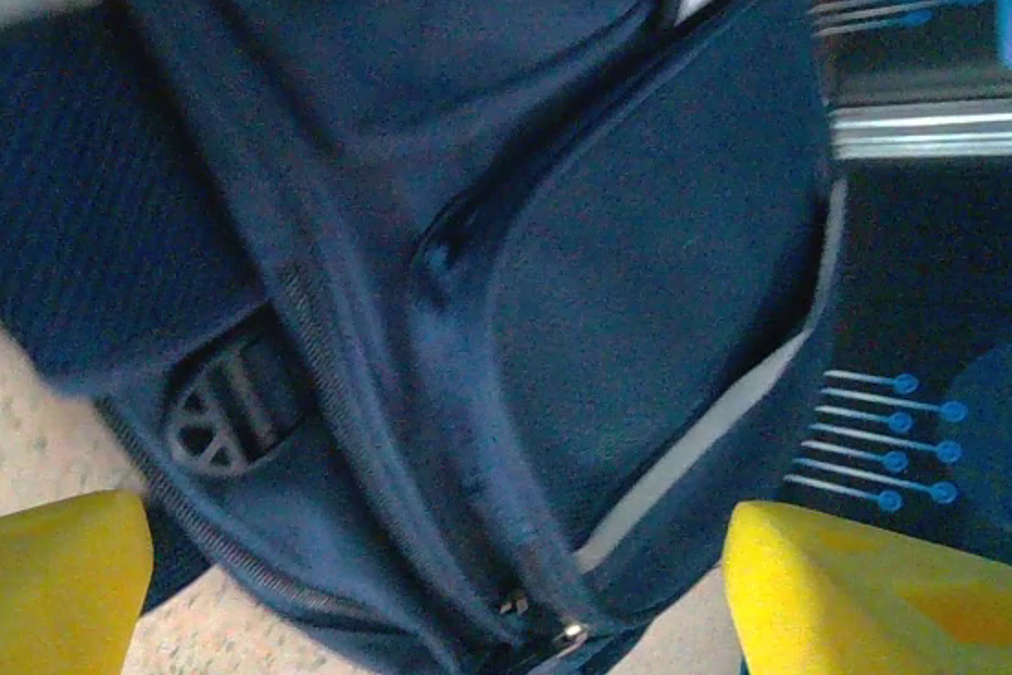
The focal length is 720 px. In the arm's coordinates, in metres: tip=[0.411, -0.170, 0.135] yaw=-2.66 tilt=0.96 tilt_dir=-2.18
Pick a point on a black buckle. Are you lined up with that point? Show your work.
Black buckle: pixel (217, 413)
Spot straight below the gripper: (41, 391)
Gap right in the picture ≈ 0.021 m
Gap up in the picture ≈ -0.003 m
Picture right, in the arm's axes = (cos(yaw), sin(yaw)) = (cos(-2.66), sin(-2.66)) = (-0.886, -0.463)
Picture up, in the arm's axes = (-sin(yaw), cos(yaw)) = (0.463, -0.886)
Move = gap right × picture right + gap up × picture up = 0.021 × (-0.886, -0.463) + (-0.003) × (0.463, -0.886) = (-0.020, -0.007) m
Goal = tip + move = (0.411, -0.170) + (-0.020, -0.007) = (0.391, -0.177) m
Distance to move = √((-0.020)² + (-0.007)²) = 0.021 m
Lined up (within 0.02 m)? 0.021 ≥ 0.02, so no
